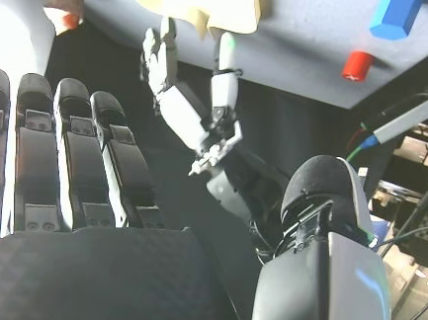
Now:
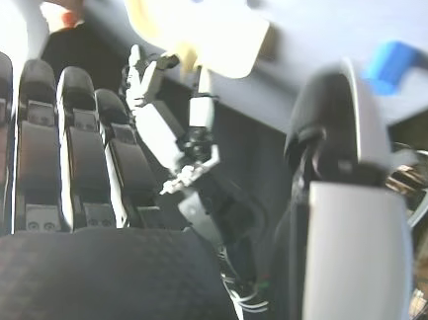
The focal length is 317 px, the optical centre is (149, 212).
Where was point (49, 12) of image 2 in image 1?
[52, 16]
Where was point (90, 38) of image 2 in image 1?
[93, 34]
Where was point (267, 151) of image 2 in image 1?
[286, 117]
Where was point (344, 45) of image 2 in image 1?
out of view
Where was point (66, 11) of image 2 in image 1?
[66, 13]
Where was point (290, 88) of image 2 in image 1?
[299, 49]
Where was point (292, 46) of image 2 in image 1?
[294, 7]
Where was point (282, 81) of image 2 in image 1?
[290, 43]
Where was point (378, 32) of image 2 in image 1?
out of view
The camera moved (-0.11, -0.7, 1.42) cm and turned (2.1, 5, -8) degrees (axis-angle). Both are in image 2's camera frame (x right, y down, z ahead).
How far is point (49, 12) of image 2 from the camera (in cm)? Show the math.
In image 1: (52, 16)
Lens distortion: too large to triangulate
Estimated depth ≈ 47.7 cm
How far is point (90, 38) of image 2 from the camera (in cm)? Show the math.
In image 1: (93, 34)
Lens distortion: too large to triangulate
Estimated depth ≈ 70.4 cm
